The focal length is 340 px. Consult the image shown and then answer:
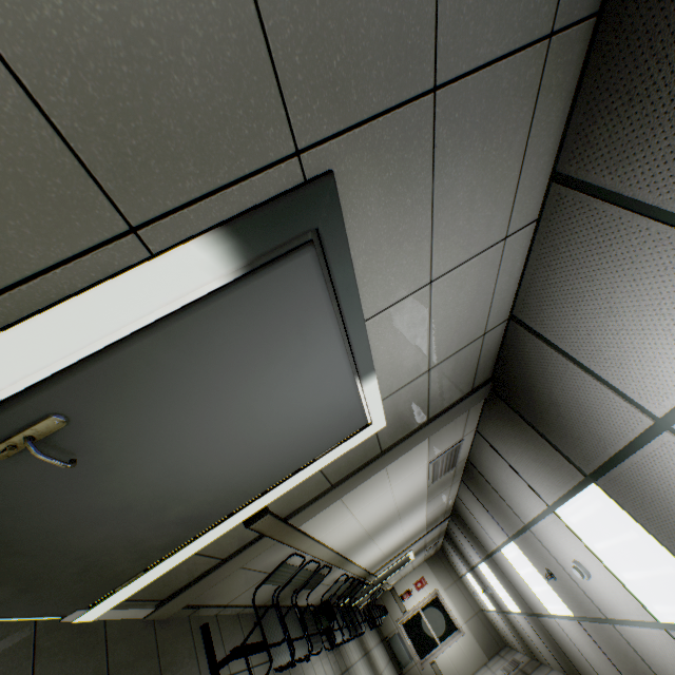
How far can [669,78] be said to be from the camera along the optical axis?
109 cm

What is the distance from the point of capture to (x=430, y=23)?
0.92m

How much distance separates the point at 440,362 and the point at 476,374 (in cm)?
70

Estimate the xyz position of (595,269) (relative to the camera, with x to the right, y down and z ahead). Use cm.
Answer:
(125, -33, 164)

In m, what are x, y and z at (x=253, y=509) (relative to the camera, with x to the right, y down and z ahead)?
(-0.55, 1.14, 2.23)

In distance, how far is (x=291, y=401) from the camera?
1683 mm

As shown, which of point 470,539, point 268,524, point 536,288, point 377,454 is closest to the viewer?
point 536,288

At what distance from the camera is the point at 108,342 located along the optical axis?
3.35 feet

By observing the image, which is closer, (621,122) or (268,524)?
(621,122)

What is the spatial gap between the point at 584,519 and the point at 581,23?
3.38 metres

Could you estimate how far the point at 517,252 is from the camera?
1.91 metres

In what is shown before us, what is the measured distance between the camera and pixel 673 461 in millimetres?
1813

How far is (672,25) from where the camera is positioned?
103cm

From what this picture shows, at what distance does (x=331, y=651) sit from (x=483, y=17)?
809cm

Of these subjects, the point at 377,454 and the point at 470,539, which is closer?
the point at 377,454

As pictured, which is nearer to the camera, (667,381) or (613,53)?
(613,53)

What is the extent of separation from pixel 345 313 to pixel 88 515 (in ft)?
4.62

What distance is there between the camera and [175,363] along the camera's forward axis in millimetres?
1183

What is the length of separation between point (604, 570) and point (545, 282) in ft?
9.43

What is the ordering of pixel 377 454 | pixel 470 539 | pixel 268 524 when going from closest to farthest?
pixel 268 524 < pixel 377 454 < pixel 470 539

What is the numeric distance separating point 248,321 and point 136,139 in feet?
2.03

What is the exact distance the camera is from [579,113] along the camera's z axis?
1.36m

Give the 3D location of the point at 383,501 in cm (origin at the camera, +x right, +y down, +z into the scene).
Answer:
(53, 190, 390)
